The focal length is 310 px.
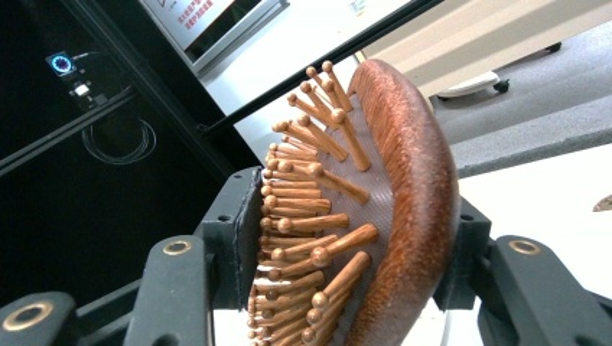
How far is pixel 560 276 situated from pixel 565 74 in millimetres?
1756

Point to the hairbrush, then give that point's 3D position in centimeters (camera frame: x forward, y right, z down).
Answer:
(414, 166), at (6.5, 2.3, -0.1)

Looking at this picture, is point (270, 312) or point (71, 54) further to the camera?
point (71, 54)

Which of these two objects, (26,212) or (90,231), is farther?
(90,231)

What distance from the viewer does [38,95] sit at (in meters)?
1.113

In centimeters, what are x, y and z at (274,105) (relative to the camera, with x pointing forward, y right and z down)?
(151.3, -14.5, -32.2)

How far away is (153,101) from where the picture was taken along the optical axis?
1.329 m

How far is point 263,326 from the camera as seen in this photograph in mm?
86

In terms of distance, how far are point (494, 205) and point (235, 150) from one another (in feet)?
4.159

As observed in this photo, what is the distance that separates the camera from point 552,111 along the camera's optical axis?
4.059ft

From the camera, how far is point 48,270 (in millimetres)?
1045

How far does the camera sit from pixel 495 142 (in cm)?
129.3

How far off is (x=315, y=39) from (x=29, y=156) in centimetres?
107.3

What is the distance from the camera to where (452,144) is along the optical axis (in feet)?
4.774

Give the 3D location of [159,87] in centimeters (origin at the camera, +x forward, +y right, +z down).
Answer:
(132.1, -61.6, -36.2)

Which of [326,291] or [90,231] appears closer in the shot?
[326,291]

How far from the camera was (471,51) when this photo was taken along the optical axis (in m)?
1.096
